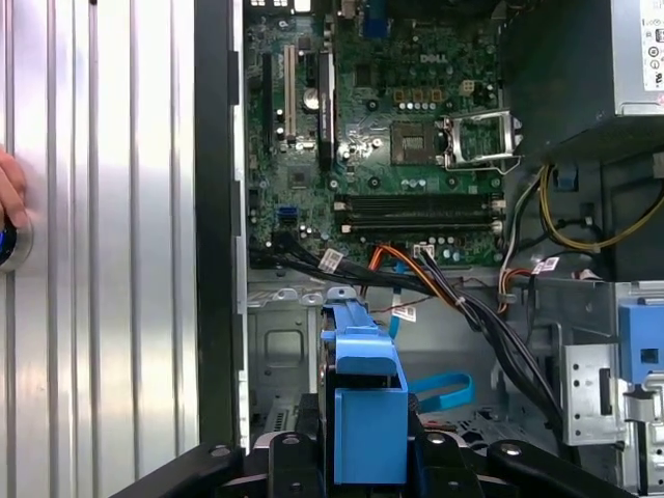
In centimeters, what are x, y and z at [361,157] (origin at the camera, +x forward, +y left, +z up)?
(39.2, -3.0, 9.2)

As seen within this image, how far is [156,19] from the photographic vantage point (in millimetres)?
407

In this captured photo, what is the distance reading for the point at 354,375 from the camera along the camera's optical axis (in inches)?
4.69

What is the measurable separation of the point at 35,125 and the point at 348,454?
446 mm

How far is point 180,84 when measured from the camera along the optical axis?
405 millimetres

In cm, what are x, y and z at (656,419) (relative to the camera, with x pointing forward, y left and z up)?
(24.8, -19.9, -10.1)

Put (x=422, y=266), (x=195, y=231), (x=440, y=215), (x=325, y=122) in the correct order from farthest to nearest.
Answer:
1. (x=440, y=215)
2. (x=422, y=266)
3. (x=325, y=122)
4. (x=195, y=231)

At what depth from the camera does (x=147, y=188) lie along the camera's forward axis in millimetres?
401

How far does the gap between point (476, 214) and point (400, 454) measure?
31.0cm

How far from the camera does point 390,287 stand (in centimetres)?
34.9

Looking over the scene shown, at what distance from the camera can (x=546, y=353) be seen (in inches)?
15.75

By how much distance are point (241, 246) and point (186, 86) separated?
25.2cm

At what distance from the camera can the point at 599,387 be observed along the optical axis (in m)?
0.247

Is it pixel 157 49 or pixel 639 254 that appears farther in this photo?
pixel 157 49

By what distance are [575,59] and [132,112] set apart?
388 mm

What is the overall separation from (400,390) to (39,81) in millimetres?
465

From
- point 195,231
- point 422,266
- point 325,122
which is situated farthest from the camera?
point 422,266

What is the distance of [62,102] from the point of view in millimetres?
400

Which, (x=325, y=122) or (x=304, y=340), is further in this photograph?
(x=304, y=340)

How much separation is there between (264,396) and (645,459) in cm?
29.5

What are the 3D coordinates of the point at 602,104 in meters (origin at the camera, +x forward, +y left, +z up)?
(0.268, -0.180, 0.099)

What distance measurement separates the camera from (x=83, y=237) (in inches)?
15.65

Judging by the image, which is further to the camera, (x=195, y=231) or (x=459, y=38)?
(x=459, y=38)
